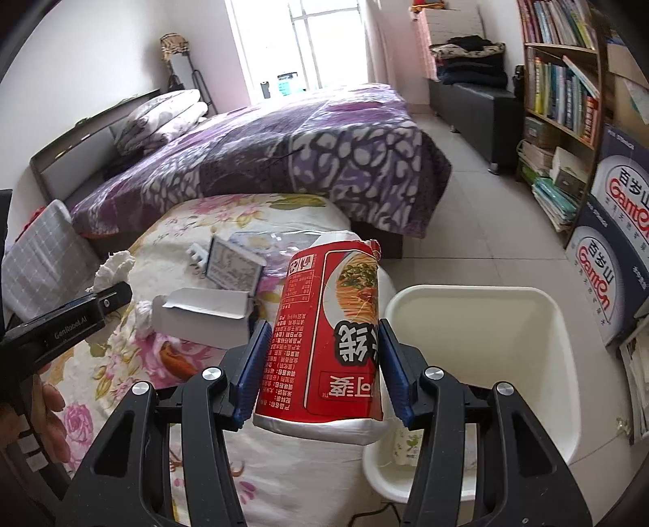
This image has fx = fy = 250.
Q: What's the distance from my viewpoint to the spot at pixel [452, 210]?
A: About 78.7 centimeters.
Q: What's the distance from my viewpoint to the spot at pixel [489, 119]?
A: About 77.5 centimeters.
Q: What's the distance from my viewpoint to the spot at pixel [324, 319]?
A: About 9.9 centimeters.
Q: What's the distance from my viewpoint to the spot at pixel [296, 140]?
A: About 49.4 centimeters.
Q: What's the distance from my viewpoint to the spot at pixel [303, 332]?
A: About 9.9 centimeters.
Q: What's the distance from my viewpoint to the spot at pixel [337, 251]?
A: About 11.6 centimeters.
